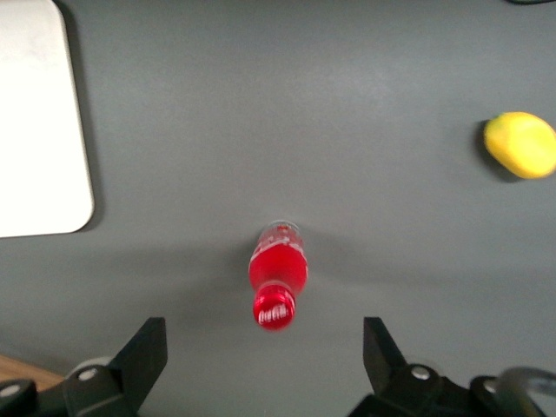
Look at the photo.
To line the gripper up with the bottle at (279, 268), it needs to move 0.3 in right.
Looking down the gripper's axis, the fingertips are behind the bottle at (279, 268) by 4.4 in.
